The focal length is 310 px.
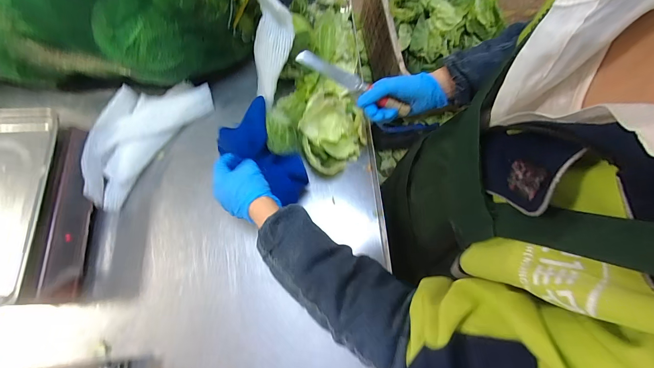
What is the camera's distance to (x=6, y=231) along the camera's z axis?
50.9cm

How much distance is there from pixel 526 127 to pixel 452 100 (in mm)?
312

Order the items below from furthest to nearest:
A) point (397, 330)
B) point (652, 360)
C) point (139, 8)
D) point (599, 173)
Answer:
point (139, 8) > point (397, 330) > point (599, 173) > point (652, 360)

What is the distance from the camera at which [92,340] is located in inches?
21.58

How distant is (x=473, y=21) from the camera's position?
3.596 ft

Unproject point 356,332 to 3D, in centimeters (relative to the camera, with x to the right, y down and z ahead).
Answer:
(2.9, 14.9, 30.8)

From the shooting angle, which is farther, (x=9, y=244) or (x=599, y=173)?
(x=9, y=244)

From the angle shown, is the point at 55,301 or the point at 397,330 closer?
the point at 397,330

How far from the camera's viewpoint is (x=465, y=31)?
110.1 cm

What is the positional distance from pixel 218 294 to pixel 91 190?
0.313m

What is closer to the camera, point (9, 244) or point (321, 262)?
point (321, 262)

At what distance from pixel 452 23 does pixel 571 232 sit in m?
1.113

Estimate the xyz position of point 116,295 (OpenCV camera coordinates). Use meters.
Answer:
(-0.385, 0.205, 0.561)

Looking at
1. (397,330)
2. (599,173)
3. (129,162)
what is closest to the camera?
(599,173)

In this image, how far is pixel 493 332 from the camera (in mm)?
228

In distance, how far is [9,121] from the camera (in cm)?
54.6

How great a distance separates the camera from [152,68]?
0.541 meters

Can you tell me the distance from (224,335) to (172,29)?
0.544m

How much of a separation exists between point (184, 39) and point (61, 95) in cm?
40.6

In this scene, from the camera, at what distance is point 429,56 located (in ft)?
3.582

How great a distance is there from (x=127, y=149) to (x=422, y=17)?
3.336 ft

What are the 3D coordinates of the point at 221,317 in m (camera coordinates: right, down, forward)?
(-0.196, 0.248, 0.569)

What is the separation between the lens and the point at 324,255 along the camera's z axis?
0.376 metres
